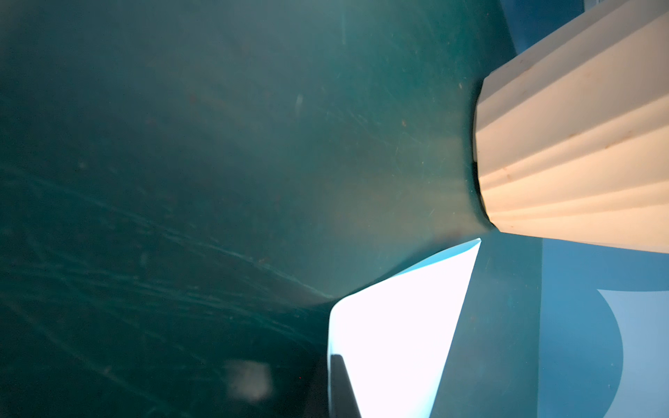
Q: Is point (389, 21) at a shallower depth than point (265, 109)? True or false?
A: False
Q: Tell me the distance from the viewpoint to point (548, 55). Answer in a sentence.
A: I'd estimate 15.5 cm.
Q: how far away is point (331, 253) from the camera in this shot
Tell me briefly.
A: Somewhere near 10.0 cm.
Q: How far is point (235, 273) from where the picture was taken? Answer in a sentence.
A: Point (235, 273) sits about 7.5 cm away.
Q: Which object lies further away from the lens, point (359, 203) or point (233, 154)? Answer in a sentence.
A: Point (359, 203) is further away.
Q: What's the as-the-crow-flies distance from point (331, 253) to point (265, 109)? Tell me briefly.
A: ~5.8 cm
